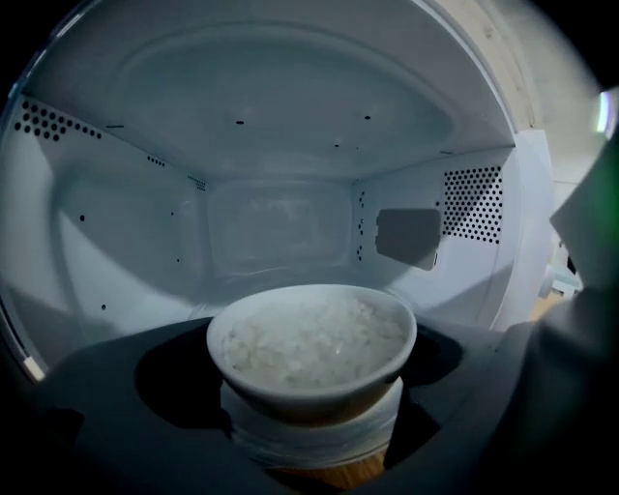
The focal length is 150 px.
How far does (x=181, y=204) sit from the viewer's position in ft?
0.537

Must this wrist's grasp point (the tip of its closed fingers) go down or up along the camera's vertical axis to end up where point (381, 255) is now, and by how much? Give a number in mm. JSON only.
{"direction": "up", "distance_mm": 40}

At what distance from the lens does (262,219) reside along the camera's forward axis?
24.9 cm

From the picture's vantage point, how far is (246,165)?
7.43 inches

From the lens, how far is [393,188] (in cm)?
18.3

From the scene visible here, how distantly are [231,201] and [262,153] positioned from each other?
4.24 inches

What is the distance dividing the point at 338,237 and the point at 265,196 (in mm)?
161

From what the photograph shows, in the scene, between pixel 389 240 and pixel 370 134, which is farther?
pixel 389 240

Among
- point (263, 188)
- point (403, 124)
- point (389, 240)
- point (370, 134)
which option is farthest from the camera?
point (263, 188)

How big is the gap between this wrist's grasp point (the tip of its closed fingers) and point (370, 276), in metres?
0.170

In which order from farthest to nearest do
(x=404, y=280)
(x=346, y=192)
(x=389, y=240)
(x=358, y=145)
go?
1. (x=346, y=192)
2. (x=389, y=240)
3. (x=404, y=280)
4. (x=358, y=145)

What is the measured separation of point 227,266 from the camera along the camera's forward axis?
0.237 m

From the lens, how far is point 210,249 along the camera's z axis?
0.222 metres

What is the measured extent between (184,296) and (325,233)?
256 mm

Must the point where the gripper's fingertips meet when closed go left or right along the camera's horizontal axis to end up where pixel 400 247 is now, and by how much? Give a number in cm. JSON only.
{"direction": "right", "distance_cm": 11.6}

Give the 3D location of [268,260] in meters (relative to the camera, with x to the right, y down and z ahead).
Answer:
(-0.077, 0.024, 0.263)

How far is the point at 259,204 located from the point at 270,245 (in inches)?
2.95

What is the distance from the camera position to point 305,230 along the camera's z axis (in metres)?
0.275

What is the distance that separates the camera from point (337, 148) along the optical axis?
156 mm

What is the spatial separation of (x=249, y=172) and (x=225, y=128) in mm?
110

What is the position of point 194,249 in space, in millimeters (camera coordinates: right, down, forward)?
(-180, 4, 194)

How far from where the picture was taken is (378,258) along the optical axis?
0.226 metres

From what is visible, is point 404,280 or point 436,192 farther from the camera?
point 404,280

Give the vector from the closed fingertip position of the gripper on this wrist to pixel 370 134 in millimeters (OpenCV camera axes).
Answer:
(54, -169, 11)

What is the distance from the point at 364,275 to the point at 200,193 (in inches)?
12.79

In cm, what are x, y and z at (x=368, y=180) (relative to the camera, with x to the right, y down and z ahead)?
(10.2, -12.0, 23.5)

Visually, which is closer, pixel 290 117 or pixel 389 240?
pixel 290 117
